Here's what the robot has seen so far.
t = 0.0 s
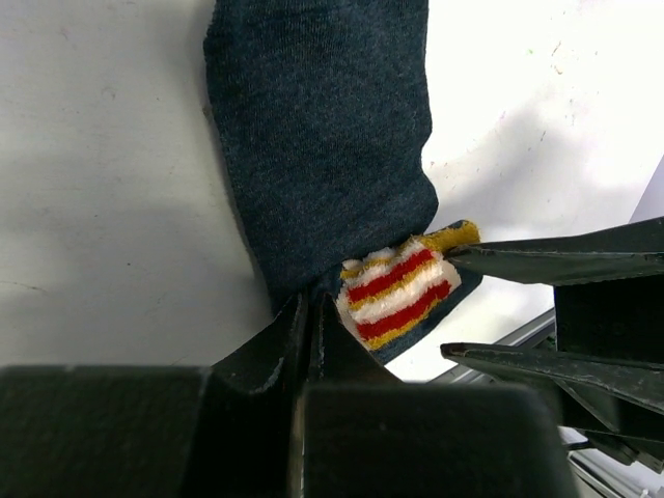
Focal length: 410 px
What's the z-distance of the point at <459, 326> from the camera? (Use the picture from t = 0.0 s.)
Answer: That's 288 millimetres.
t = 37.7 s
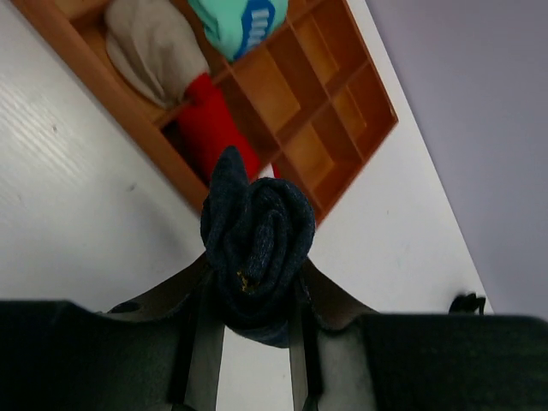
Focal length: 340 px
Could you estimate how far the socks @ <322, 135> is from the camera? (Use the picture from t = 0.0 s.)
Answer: About 124 millimetres from the camera.
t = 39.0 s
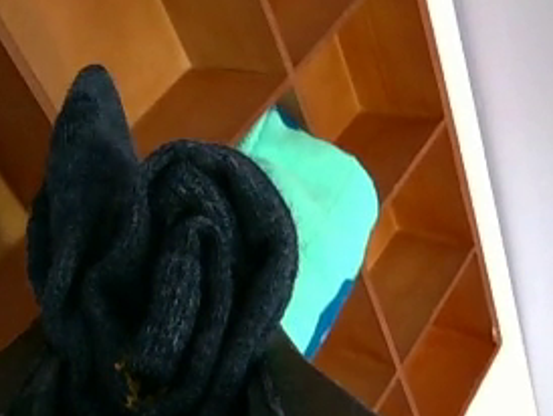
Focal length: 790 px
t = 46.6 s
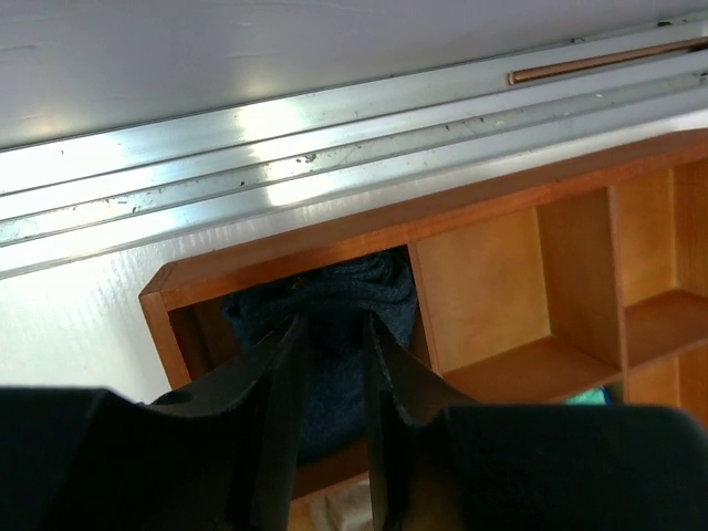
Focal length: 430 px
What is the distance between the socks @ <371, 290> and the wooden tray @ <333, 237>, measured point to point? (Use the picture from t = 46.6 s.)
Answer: It comes to 24 millimetres.
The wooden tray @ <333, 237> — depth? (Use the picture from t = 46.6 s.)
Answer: It's 152 millimetres away.
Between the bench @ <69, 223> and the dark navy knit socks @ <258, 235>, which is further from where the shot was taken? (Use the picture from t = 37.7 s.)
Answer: Probably the bench.
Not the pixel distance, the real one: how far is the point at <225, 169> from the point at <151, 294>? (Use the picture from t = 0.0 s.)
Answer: That's roughly 40 millimetres.
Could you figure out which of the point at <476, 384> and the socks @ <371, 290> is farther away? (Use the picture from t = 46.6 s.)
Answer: The farther one is the point at <476, 384>.
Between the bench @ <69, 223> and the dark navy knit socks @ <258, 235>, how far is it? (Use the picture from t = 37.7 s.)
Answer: Roughly 210 millimetres in a straight line.
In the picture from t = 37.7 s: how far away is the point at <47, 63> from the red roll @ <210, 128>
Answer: I'd say 124 millimetres.
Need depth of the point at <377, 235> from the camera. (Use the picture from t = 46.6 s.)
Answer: Close to 145 millimetres.
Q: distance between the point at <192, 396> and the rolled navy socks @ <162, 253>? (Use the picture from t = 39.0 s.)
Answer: Somewhere around 21 millimetres.
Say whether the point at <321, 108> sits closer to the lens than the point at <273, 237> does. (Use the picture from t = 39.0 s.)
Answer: No.
